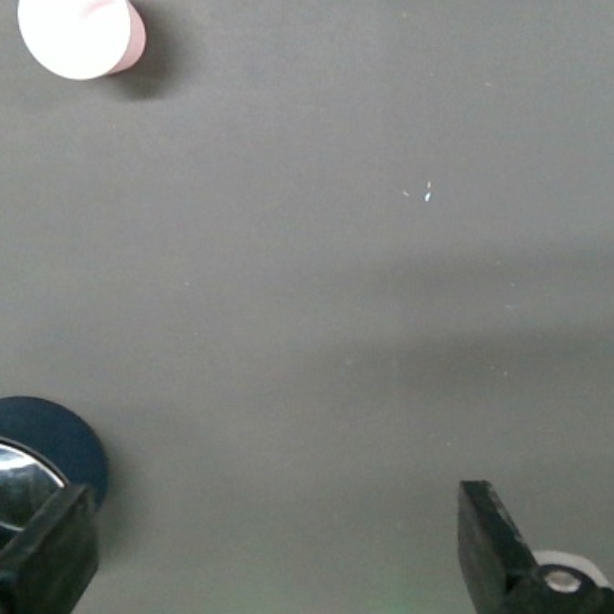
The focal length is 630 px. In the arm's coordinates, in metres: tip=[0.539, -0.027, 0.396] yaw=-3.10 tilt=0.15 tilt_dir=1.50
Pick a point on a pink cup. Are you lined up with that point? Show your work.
Pink cup: at (82, 31)
Where the gripper would land: (314, 253)
Error right in the picture ~ -0.161 m
Error up in the picture ~ 0.176 m
Picture right, in the arm's axes = (cos(yaw), sin(yaw)) = (cos(-3.10), sin(-3.10)) = (-0.999, -0.042)
Picture up, in the arm's axes = (-sin(yaw), cos(yaw)) = (0.042, -0.999)
Move = error right * picture right + error up * picture up = -0.161 * (-0.999, -0.042) + 0.176 * (0.042, -0.999) = (0.168, -0.169) m
New position = tip + move = (0.539, -0.027) + (0.168, -0.169) = (0.707, -0.196) m
Length of the move = sqrt(0.168**2 + (-0.169)**2) = 0.238 m
Lined up (within 0.02 m)? 0.238 >= 0.02, so no
